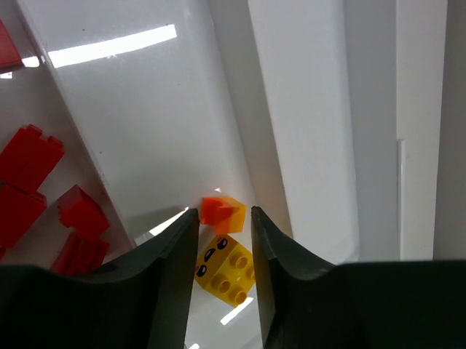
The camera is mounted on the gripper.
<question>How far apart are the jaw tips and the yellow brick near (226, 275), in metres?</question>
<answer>0.038</answer>
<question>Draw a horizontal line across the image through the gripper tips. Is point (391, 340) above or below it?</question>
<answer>below</answer>
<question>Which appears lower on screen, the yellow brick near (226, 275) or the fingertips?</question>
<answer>the yellow brick near (226, 275)</answer>
